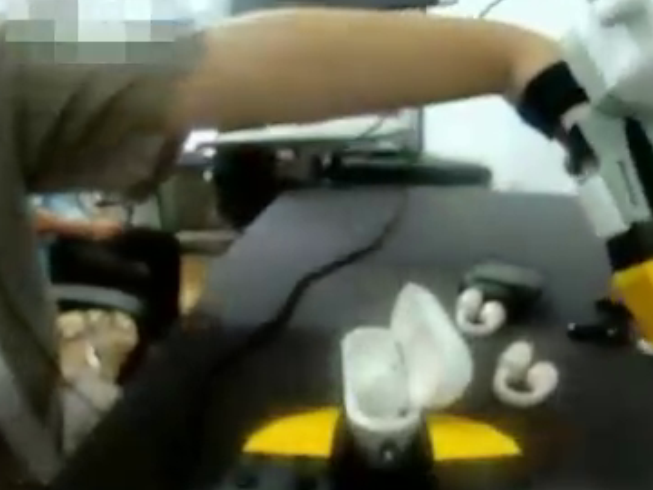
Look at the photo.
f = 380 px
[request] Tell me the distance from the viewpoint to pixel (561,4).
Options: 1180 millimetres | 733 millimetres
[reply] 733 millimetres
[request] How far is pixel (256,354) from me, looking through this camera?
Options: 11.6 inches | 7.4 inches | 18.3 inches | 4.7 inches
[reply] 7.4 inches
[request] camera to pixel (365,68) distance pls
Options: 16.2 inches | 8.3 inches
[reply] 8.3 inches
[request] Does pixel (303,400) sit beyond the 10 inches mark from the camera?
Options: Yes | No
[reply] No
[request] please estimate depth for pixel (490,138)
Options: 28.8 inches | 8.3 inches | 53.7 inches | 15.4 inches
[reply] 53.7 inches
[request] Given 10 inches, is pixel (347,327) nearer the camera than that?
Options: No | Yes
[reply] Yes
